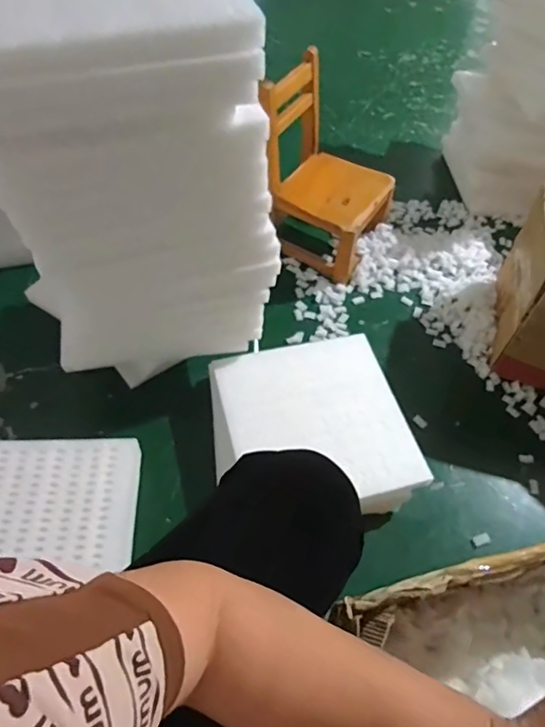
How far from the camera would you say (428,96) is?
6.125 feet

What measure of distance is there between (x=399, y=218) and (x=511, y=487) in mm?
807

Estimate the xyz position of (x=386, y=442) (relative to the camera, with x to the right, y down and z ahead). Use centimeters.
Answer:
(20.8, 14.3, 91.7)

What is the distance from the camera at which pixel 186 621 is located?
1.044ft

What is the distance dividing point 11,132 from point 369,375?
0.703 meters

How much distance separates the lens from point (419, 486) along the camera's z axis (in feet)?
2.951

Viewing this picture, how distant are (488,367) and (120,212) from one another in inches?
33.68

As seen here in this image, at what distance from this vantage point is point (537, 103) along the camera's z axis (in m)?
1.173

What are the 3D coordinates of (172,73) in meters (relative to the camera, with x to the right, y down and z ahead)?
(-0.110, -0.319, 0.560)

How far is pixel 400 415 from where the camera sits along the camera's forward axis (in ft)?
3.120

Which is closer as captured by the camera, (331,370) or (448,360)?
(331,370)

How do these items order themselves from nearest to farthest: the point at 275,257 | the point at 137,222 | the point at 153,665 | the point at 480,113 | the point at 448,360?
the point at 153,665, the point at 137,222, the point at 275,257, the point at 448,360, the point at 480,113

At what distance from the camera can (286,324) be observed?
119.7 cm

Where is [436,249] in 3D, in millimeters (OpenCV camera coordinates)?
(438, -302, 1329)

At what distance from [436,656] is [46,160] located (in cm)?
76.3

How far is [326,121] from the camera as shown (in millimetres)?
1727

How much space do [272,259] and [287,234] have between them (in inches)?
20.52

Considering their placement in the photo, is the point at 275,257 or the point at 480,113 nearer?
the point at 275,257

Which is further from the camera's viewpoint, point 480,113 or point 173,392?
point 480,113

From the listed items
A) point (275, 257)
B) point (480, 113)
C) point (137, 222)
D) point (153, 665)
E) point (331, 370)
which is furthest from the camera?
point (480, 113)

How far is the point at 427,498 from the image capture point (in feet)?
3.022

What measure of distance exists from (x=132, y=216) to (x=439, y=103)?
156.8 centimetres

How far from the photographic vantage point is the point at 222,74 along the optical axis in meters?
0.580
